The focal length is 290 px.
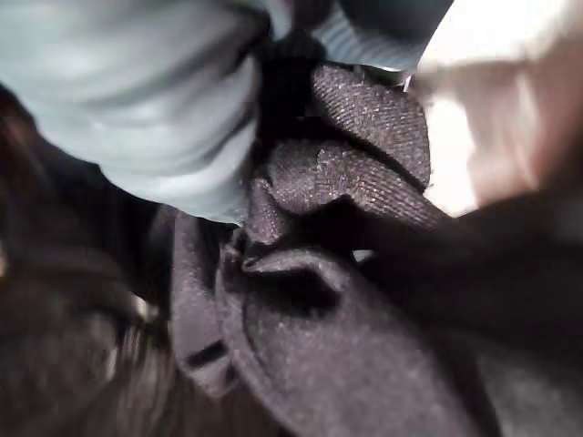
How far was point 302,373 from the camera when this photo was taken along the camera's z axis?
60mm

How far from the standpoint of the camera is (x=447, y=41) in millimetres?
116

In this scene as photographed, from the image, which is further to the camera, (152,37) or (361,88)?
(361,88)

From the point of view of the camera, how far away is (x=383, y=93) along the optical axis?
6.2 cm

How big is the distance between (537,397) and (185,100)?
0.078 m

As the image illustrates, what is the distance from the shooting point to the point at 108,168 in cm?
6.3

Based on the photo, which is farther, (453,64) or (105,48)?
(453,64)

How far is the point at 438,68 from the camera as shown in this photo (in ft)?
0.401

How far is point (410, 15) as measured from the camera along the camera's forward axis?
104mm

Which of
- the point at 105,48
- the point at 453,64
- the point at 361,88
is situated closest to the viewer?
the point at 105,48

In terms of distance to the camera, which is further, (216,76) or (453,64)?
(453,64)

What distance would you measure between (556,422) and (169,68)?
0.283 ft

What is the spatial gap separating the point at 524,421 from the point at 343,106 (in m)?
0.067

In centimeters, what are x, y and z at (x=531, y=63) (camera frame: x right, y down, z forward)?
(9.7, -6.4, 10.8)

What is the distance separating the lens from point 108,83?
44 millimetres

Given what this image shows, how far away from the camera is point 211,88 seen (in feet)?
0.175

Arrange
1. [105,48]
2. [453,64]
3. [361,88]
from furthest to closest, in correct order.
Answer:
[453,64]
[361,88]
[105,48]

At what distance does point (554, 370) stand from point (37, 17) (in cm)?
9.7

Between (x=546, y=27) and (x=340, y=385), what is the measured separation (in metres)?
0.140

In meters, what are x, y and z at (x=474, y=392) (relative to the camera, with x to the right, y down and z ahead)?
(0.035, 0.028, 0.051)

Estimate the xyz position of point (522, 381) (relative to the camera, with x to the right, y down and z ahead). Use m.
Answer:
(0.042, 0.026, 0.049)

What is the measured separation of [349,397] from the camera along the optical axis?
5.8 cm
